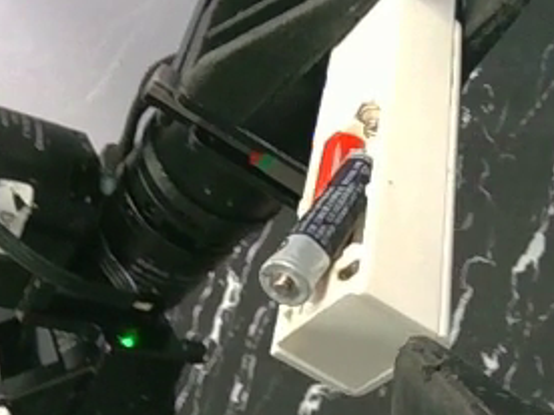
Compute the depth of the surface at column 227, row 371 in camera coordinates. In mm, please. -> 711
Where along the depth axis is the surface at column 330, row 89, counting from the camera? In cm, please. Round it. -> 22
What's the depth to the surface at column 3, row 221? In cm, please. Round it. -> 30
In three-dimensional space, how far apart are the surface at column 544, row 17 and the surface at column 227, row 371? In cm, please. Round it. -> 36
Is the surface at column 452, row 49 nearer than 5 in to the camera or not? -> No.
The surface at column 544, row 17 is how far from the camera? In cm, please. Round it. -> 59
